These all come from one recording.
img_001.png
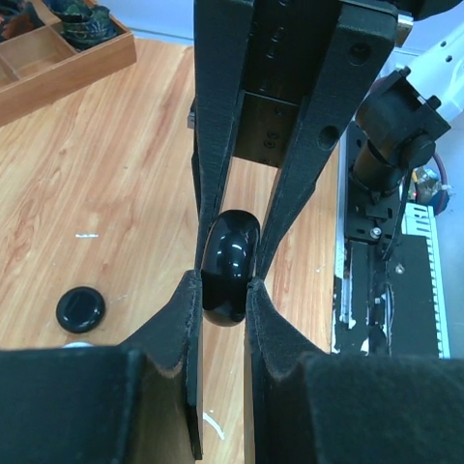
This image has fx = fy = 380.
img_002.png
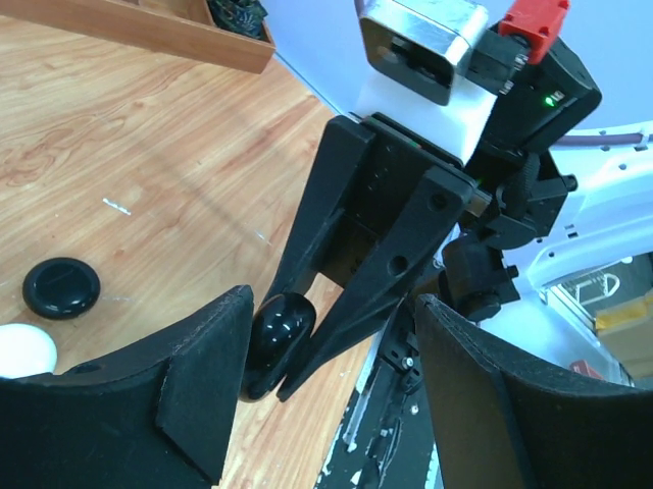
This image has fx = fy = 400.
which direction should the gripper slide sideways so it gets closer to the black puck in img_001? left
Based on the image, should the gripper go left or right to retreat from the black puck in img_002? right
